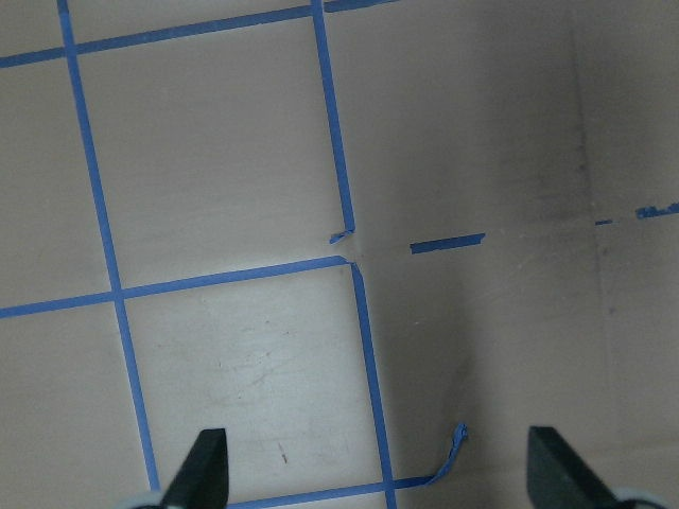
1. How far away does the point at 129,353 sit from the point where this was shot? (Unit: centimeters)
50.2
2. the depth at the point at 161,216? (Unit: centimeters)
49.0
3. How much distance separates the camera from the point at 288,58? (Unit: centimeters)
47.5
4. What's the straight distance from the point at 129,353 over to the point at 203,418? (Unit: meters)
0.100
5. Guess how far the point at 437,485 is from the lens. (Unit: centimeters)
51.0
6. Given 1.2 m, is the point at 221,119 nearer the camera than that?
Yes.
